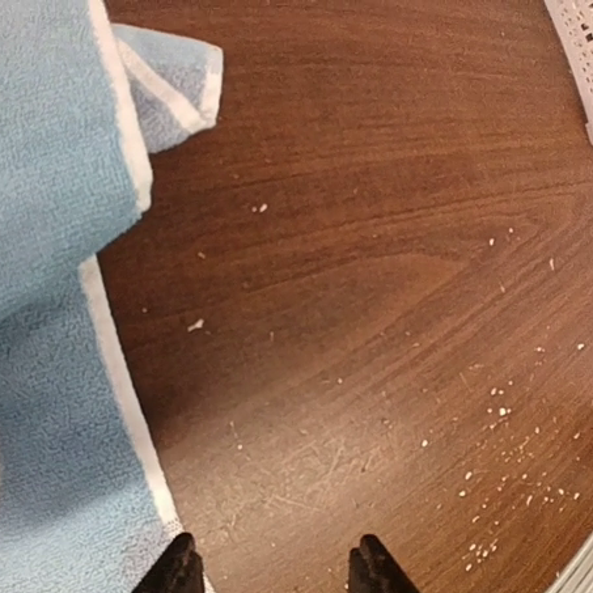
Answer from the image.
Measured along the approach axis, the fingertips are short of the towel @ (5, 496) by 0.02 m.
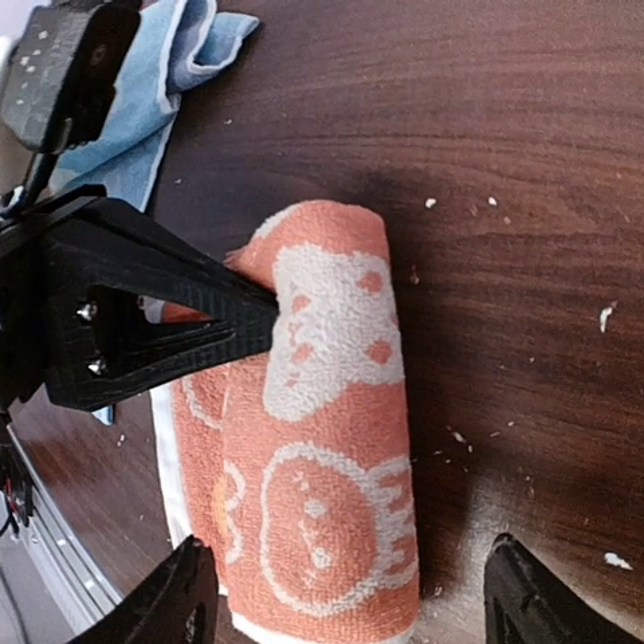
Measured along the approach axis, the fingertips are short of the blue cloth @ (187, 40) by 0.21 m.
